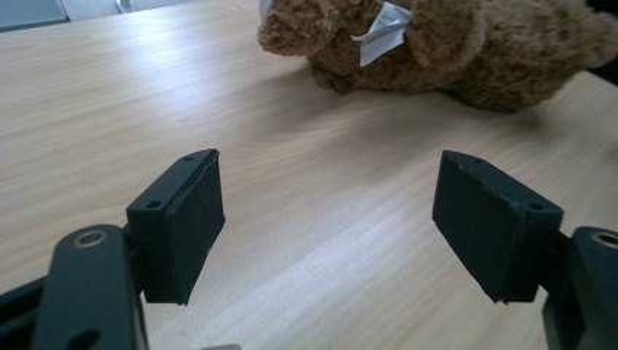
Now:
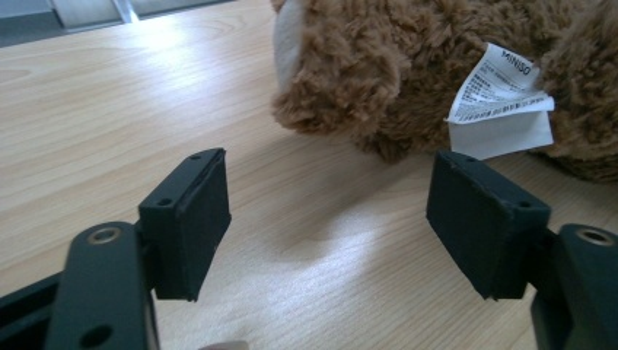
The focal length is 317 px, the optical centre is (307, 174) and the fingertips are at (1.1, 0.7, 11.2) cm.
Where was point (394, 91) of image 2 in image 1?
[324, 23]
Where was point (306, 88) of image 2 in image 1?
[275, 18]
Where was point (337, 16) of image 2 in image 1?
out of view
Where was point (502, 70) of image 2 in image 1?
[394, 18]
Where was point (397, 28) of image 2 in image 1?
out of view
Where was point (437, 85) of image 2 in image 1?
[361, 30]
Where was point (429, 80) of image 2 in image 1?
[356, 29]
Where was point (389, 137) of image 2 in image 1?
[338, 74]
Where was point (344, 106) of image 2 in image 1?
[295, 29]
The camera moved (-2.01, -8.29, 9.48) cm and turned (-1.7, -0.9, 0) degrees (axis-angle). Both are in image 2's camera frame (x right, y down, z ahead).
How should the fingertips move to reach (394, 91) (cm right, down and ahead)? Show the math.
In image 1: (324, 23)
Lens distortion: small
Without the rotation = (324, 23) rotated by (1.7, 0.9, 0) degrees = (329, 11)
Parallax in y = 11 - 91 = -80 px
Pixels from centre = 11 - 174 = -163 px
Depth = (focal length * move down - pixels from centre * move ahead) / parallax = (317 * (-8.29) - (-163) * 9.48) / (-80) = (-2627.93 - (-1545.24)) / (-80) = -1082.69 / (-80) = 13.5 cm
Right of the camera = (x - centre x) * depth / focal length = (394 - 307) * 13.5 / 317 = 3.7 cm
Down from the camera = (y - centre y) * depth / focal length = (91 - 174) * 13.5 / 317 = -3.5 cm
From the fingertips = (right, down, depth) - fingertips = (3.7, -3.5, 13.5) - (1.1, 0.7, 11.2) = (2.6, -4.2, 2.3) cm
Between the fingers? no
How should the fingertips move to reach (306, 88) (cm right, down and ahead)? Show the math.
In image 1: (275, 18)
Lens distortion: small
Without the rotation = (275, 18) rotated by (1.7, 0.9, 0) degrees = (280, 6)
Parallax in y = 6 - 88 = -82 px
Pixels from centre = 6 - 174 = -168 px
Depth = (focal length * move down - pixels from centre * move ahead) / parallax = (317 * (-8.29) - (-168) * 9.48) / (-82) = (-2627.93 - (-1592.64)) / (-82) = -1035.29 / (-82) = 12.6 cm
Right of the camera = (x - centre x) * depth / focal length = (306 - 307) * 12.6 / 317 = 0.0 cm
Down from the camera = (y - centre y) * depth / focal length = (88 - 174) * 12.6 / 317 = -3.4 cm
From the fingertips = (right, down, depth) - fingertips = (0.0, -3.4, 12.6) - (1.1, 0.7, 11.2) = (-1.1, -4.1, 1.4) cm
Between the fingers? no
